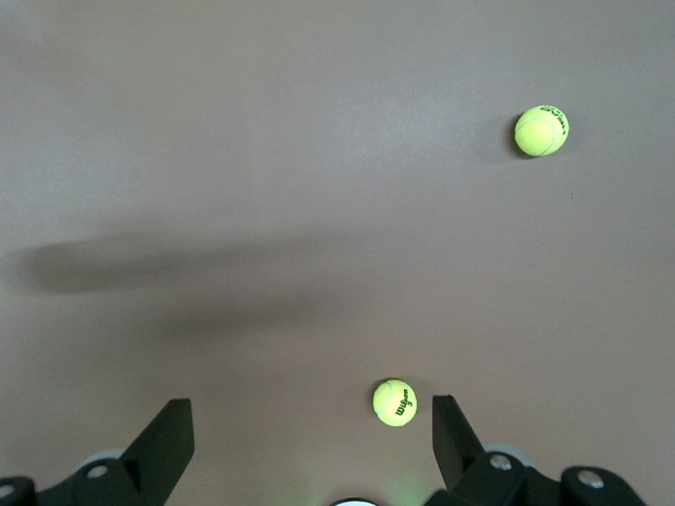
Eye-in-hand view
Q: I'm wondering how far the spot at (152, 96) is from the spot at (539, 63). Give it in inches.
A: Just about 21.9 inches.
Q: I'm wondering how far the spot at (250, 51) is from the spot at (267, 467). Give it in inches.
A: Just about 26.6 inches.
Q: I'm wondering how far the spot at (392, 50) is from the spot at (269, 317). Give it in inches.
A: Just about 17.4 inches.
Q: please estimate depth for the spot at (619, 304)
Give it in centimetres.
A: 63.9 centimetres or so.
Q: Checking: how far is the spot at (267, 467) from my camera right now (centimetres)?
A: The depth is 71.1 centimetres.
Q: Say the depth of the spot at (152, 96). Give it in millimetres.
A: Close to 590 millimetres.
